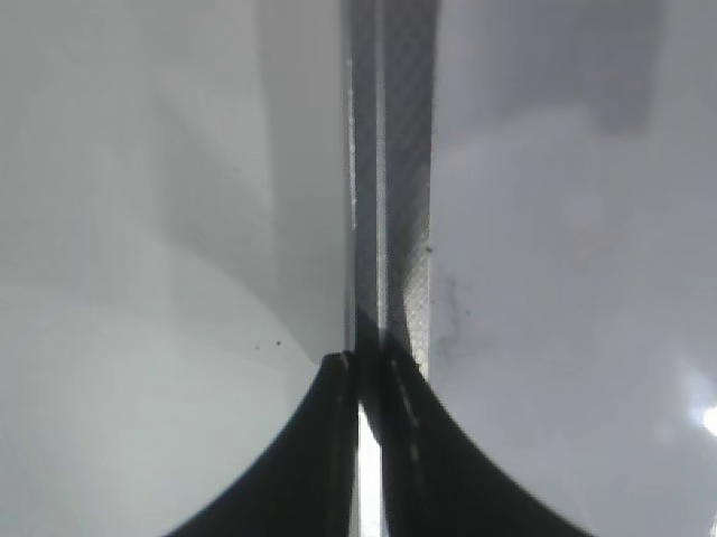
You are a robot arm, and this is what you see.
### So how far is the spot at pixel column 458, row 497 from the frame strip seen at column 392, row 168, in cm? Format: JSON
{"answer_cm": 6.2}

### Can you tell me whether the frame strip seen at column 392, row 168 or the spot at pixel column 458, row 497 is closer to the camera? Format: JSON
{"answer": "spot at pixel column 458, row 497"}

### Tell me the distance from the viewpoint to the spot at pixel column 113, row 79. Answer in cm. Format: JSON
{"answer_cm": 10.5}

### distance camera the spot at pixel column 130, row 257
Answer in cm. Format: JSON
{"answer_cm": 11.7}

